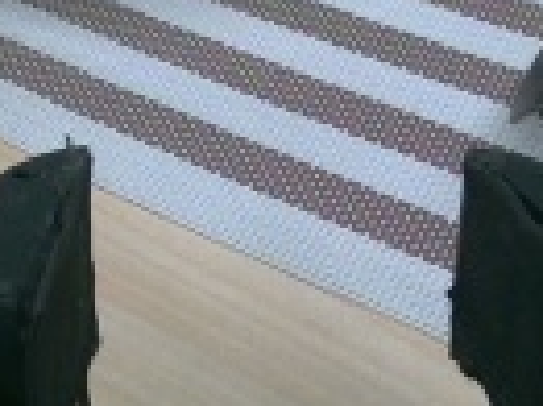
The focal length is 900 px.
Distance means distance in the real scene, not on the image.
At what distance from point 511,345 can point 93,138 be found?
0.13 metres

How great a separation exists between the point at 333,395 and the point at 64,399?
0.309 ft

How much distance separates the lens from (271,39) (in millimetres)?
217

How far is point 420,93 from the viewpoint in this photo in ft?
0.68

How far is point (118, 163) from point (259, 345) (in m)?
0.05

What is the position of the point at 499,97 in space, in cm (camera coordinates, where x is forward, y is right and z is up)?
(20.7, 5.1, 2.4)

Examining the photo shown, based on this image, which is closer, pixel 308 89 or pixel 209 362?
pixel 209 362

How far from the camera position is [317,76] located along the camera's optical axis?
0.690ft

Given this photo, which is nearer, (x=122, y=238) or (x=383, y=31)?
(x=122, y=238)

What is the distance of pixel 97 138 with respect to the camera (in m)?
0.20

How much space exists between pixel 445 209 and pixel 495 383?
9.7 cm

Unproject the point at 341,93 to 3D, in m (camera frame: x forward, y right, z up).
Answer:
(0.208, 0.016, 0.025)

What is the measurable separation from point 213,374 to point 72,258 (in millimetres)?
90

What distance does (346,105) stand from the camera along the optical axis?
206 mm

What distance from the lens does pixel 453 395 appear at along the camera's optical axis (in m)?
0.17

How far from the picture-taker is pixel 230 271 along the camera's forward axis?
18.2 centimetres

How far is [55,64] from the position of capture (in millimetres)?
213

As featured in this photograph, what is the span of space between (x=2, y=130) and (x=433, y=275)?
0.10 m

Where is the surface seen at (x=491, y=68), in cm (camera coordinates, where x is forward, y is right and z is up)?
(21.1, 5.0, 3.1)

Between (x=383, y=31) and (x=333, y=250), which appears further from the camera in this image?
(x=383, y=31)

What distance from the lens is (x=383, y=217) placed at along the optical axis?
189 mm
